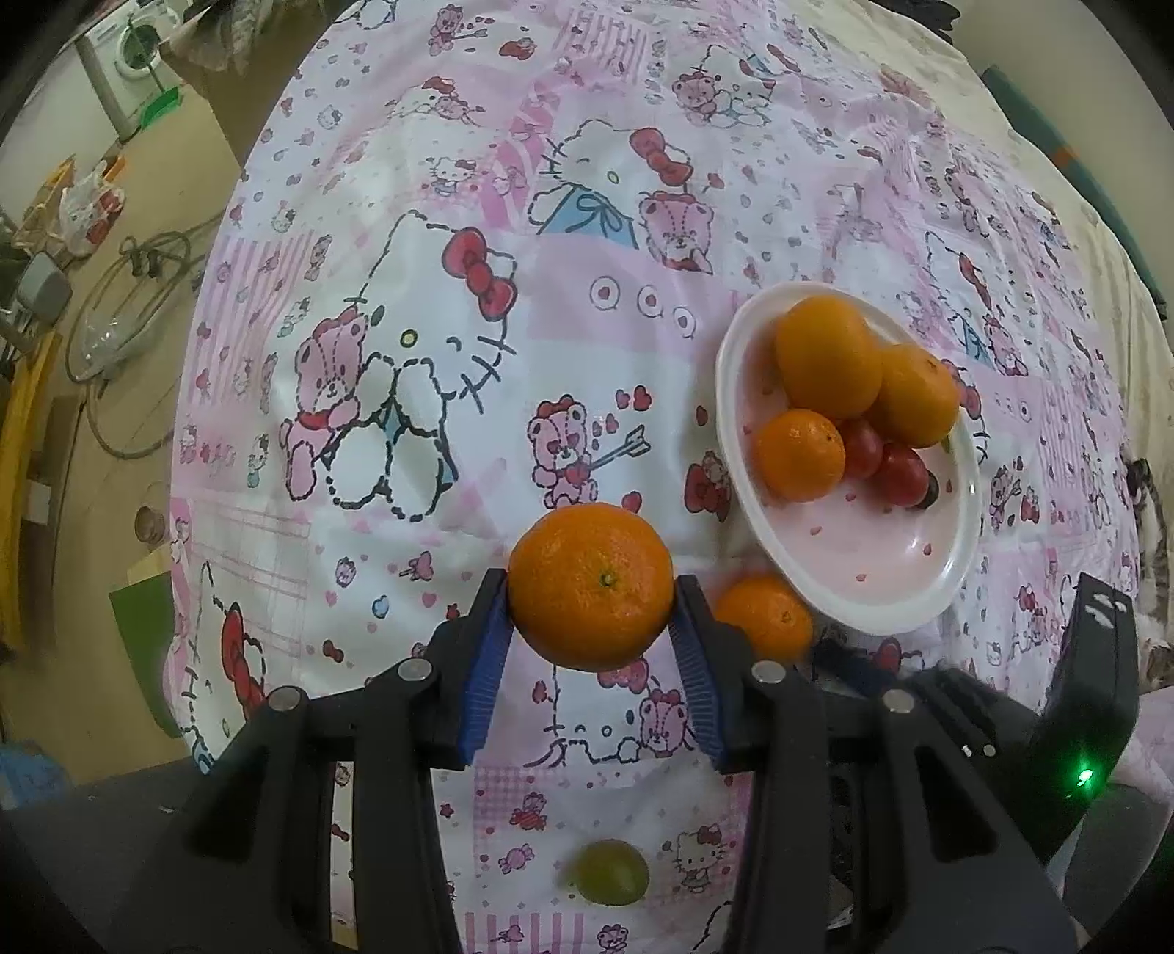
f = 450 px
Give your best guess for how wide the mandarin at (591, 588) is. In centimetres, please.
4.1 cm
Which one is deeper in the image, the pink Hello Kitty cloth at (410, 353) or the mandarin at (591, 588)?
The pink Hello Kitty cloth
What's the camera depth reading for the white plate at (866, 580) (centimetres)?
19.6 cm
